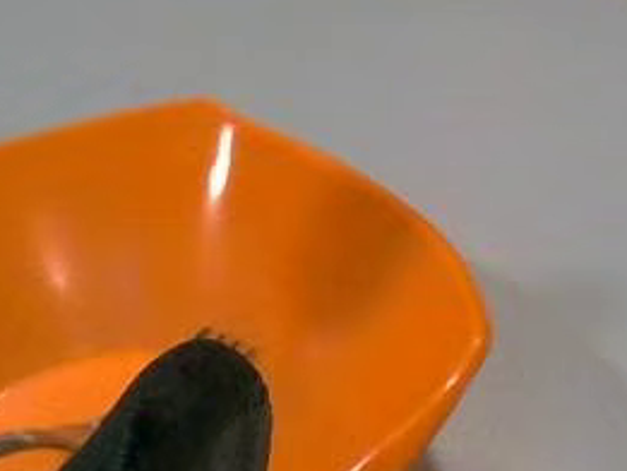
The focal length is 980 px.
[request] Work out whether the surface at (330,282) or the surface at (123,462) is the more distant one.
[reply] The surface at (330,282)
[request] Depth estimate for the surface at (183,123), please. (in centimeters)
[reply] 30.1 cm
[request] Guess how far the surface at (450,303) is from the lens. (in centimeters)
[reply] 22.7 cm
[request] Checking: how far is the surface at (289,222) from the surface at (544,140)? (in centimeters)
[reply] 15.8 cm
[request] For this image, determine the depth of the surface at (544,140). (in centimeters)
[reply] 40.0 cm
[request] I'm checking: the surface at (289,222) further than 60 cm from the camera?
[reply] No
